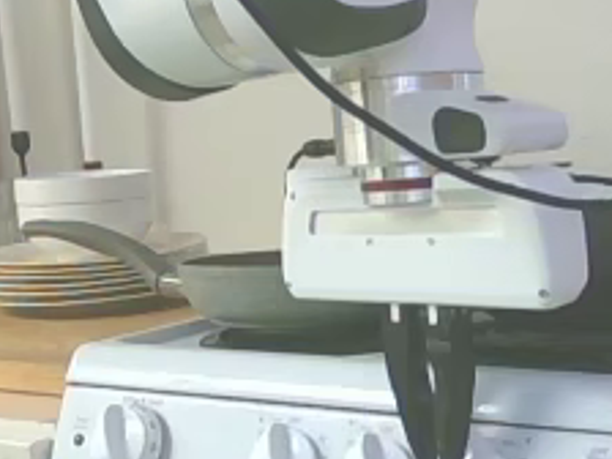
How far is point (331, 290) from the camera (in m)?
0.65
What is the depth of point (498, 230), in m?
0.56
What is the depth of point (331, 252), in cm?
64.2
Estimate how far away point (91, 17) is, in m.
0.57
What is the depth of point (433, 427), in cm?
61.6
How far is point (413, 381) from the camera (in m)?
0.62
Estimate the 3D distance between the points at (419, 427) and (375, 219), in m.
0.12
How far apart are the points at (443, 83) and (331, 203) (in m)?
0.11
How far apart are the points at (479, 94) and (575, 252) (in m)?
0.10
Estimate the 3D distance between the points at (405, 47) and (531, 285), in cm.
13.9
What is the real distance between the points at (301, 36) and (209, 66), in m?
0.07
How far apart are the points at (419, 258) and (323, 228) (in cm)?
7.8
